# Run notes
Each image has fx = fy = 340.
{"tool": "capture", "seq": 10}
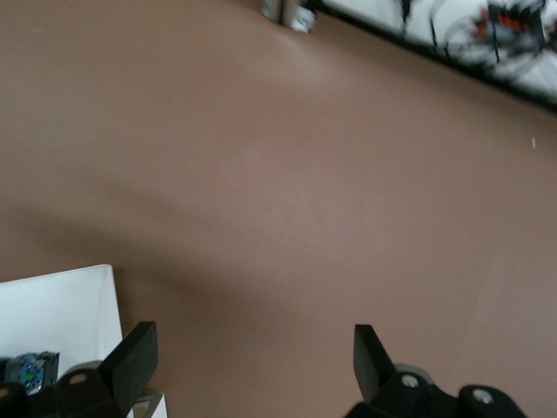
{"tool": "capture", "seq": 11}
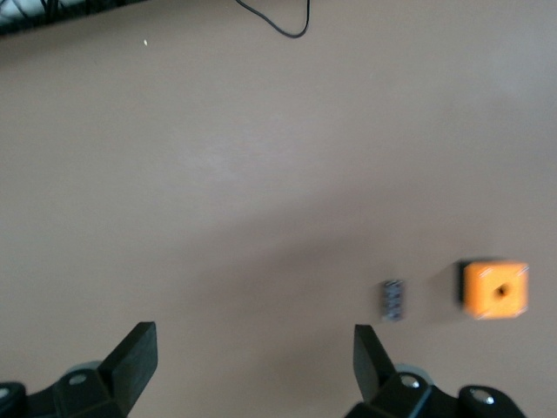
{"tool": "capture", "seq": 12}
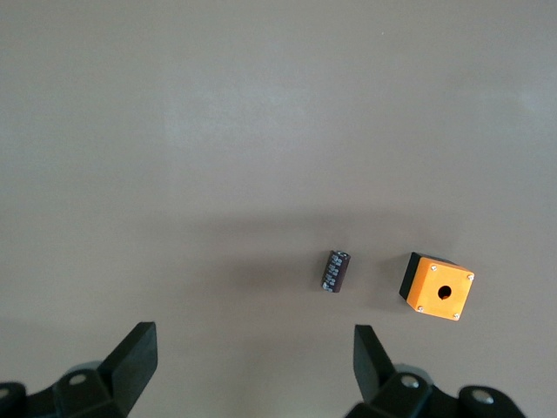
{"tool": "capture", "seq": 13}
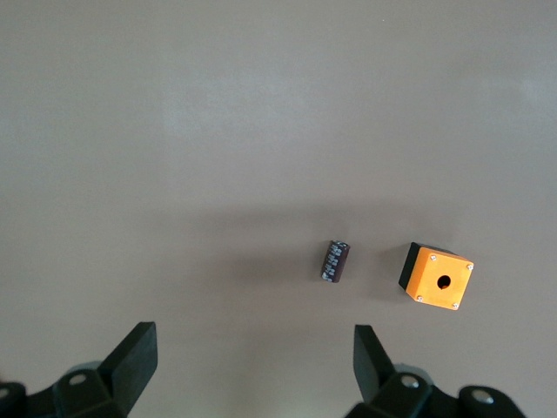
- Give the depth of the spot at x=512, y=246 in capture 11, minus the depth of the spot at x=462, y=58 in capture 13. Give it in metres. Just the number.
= 0.080
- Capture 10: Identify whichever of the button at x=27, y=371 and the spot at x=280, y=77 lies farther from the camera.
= spot at x=280, y=77
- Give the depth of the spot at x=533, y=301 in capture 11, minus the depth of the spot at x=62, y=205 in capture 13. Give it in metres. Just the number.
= 0.083
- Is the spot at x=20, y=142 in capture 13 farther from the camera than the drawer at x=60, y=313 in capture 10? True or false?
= true
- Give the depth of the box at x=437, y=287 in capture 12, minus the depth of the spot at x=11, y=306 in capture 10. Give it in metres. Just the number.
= 0.096
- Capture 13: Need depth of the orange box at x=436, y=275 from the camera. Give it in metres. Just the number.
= 0.500
